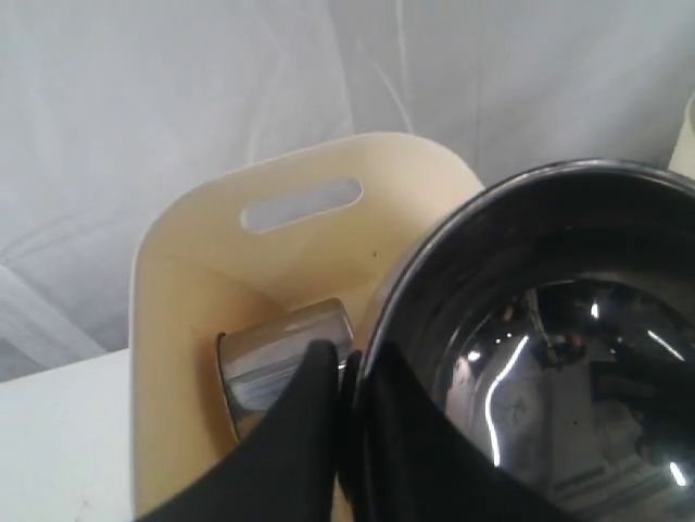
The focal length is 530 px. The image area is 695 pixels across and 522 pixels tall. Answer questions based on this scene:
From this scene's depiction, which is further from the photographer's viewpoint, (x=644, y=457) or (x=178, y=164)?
(x=178, y=164)

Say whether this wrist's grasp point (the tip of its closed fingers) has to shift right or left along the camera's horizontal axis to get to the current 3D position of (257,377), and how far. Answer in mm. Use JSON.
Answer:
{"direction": "left", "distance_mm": 49}

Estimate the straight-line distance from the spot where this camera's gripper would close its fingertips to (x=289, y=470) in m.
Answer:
0.051

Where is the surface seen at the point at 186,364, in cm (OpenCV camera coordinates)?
(-7.9, 6.4, 26.7)

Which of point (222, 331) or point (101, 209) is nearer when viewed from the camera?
point (222, 331)

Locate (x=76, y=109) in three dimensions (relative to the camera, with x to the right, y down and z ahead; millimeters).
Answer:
(-164, -78, 329)

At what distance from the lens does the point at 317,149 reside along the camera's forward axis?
30.4 centimetres

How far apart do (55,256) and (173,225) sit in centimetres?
18.6

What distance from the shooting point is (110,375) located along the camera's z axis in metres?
0.396

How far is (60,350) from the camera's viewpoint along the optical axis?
505 mm

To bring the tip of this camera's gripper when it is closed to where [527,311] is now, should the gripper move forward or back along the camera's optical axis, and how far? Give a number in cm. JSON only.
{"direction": "forward", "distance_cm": 3.3}

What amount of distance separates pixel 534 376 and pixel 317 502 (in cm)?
10.3

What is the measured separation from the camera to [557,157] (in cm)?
44.6

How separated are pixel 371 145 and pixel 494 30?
0.400ft

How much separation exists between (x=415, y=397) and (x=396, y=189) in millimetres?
244

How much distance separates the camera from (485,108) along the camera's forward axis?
15.48 inches

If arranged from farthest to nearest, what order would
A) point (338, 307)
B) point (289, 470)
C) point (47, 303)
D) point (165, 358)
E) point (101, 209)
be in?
point (47, 303), point (101, 209), point (338, 307), point (165, 358), point (289, 470)

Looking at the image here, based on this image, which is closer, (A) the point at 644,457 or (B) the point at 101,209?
(A) the point at 644,457

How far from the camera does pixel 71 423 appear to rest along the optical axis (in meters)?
0.376

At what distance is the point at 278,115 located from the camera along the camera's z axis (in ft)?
1.178

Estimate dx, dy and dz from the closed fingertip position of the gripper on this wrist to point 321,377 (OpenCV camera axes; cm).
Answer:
(-0.6, -0.7, -2.4)

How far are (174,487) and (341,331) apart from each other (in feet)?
0.386

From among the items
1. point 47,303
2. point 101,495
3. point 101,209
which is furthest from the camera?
point 47,303

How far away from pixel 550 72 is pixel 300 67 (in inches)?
7.04

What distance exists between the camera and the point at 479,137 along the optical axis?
1.354 feet

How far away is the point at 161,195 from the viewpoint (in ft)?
1.279

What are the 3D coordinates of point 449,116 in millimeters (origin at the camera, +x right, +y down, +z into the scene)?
(75, -87, 391)
